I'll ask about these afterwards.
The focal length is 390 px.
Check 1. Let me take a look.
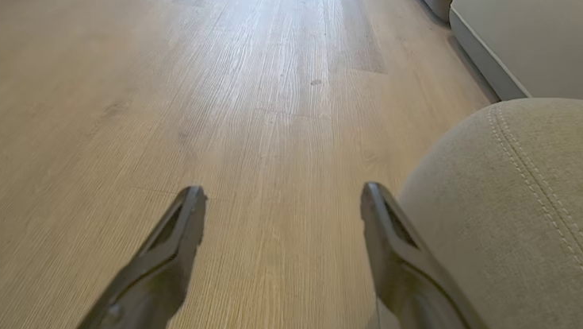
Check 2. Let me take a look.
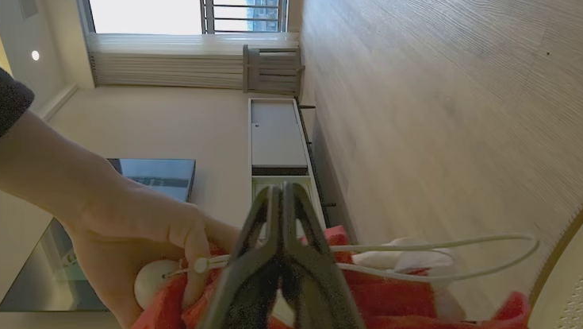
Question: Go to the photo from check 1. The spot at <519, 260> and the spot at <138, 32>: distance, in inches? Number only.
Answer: 44.9

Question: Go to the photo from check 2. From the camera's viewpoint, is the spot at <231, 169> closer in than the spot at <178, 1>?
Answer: yes

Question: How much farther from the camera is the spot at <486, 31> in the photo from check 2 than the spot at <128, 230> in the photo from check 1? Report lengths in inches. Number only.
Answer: 8.9

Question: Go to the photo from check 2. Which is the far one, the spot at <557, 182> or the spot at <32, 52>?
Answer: spot at <32, 52>

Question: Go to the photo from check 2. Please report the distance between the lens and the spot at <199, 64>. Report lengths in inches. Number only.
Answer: 151.8

